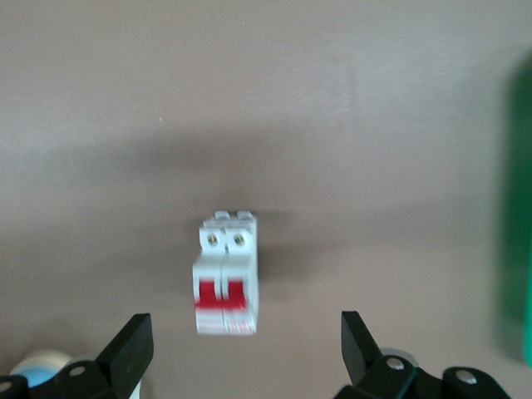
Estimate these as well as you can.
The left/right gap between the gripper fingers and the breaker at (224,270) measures 1.5 cm to the left.
